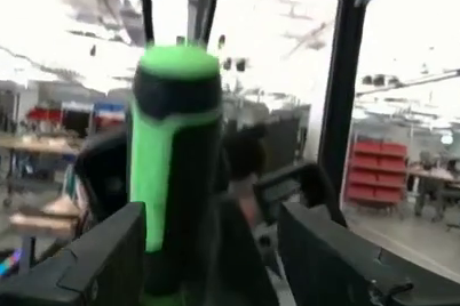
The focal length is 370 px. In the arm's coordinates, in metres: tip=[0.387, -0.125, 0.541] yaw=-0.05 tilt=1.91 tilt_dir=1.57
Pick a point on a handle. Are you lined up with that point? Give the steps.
Handle: pixel (172, 175)
Going straight down, the gripper lands at: (217, 219)
Offset right in the picture ≈ -0.015 m
Offset up in the picture ≈ 0.007 m
Picture right, in the arm's axes = (cos(yaw), sin(yaw)) = (cos(-0.05), sin(-0.05)) = (0.999, -0.050)
Picture up, in the arm's axes = (-sin(yaw), cos(yaw)) = (0.050, 0.999)
Move = offset right × picture right + offset up × picture up = -0.015 × (0.999, -0.050) + 0.007 × (0.050, 0.999) = (-0.015, 0.008) m
Goal = tip + move = (0.387, -0.125) + (-0.015, 0.008) = (0.372, -0.117) m
Length of the move = √((-0.015)² + 0.008²) = 0.017 m
Lined up (within 0.02 m)? 0.017 < 0.02, so yes
